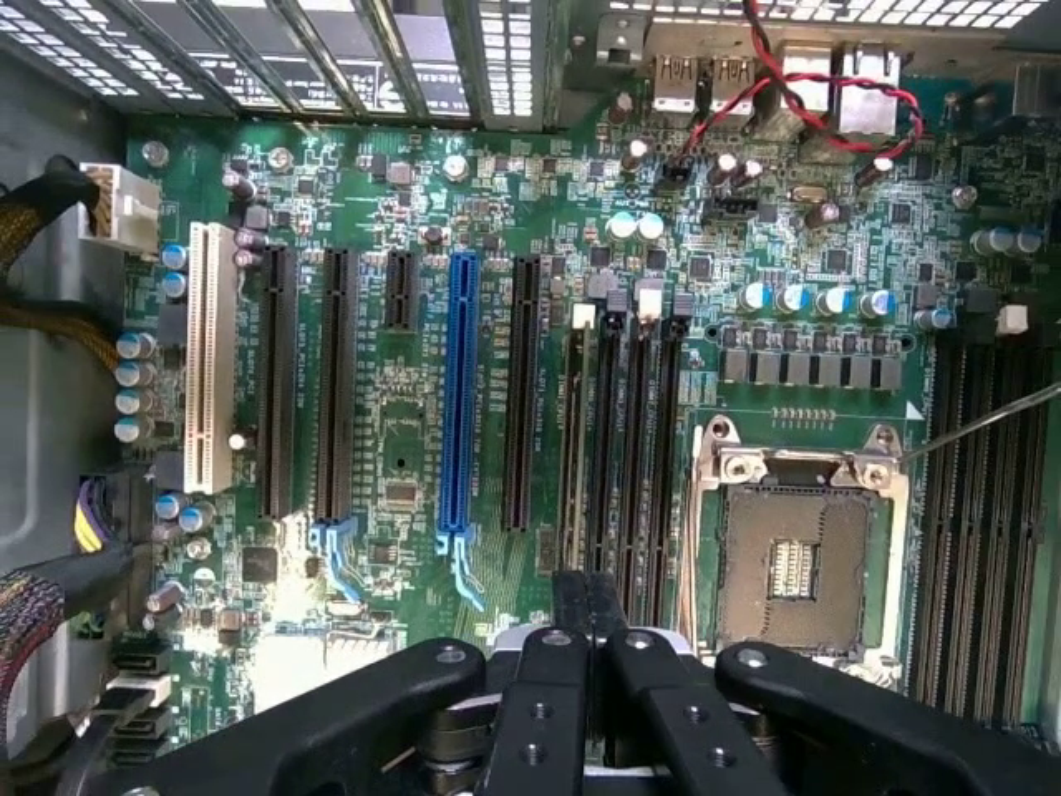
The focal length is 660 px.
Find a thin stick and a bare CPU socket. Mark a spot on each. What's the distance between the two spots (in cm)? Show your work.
Thin stick: at (577, 448), depth ≈ 21.7 cm
Bare CPU socket: at (796, 558), depth ≈ 21.9 cm
Gap in the image plane ≈ 8.3 cm
Depth gap = 21.9 - 21.7 = 0.2 cm
Total distance = √(gap in the image plane² + depth gap²) = √(8.3² + 0.2²) = 8.3 cm
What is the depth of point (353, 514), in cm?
21.9
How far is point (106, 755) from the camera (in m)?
0.210
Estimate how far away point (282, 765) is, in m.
0.076
